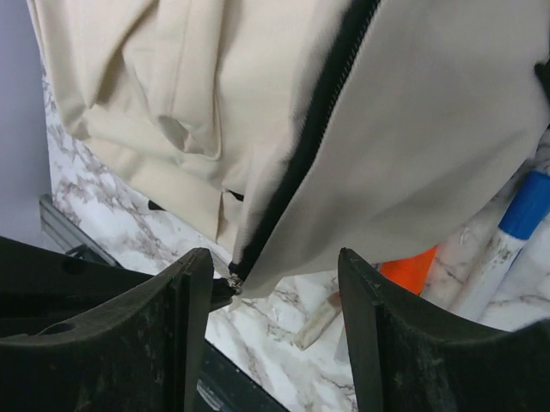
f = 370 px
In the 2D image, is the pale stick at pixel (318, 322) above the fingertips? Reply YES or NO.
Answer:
NO
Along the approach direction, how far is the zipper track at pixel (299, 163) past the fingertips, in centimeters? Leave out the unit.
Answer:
0.9
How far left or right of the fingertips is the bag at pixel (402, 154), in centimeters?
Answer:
4.8 to the right
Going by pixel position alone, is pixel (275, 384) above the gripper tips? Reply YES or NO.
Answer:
NO
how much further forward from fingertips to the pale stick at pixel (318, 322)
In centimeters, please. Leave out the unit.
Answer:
2.8
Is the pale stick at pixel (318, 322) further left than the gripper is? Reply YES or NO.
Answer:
NO
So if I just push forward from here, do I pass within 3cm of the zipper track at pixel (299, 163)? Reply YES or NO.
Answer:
NO
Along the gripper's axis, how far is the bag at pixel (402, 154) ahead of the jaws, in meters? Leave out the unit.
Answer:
0.022
